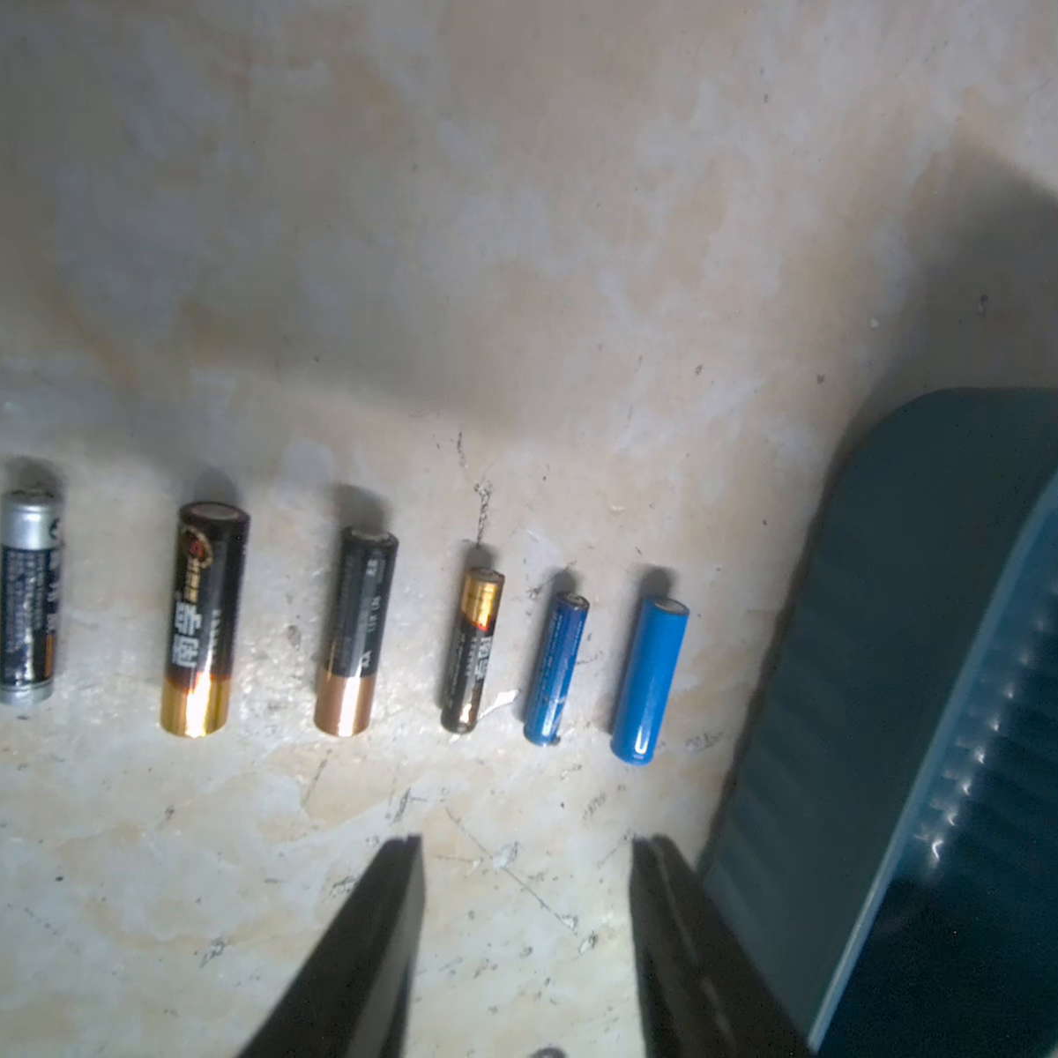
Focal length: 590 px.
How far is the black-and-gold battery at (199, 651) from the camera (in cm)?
12.9
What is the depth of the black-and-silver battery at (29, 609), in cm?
11.9
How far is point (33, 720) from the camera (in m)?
0.134
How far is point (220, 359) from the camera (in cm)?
12.7
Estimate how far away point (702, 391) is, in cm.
16.8
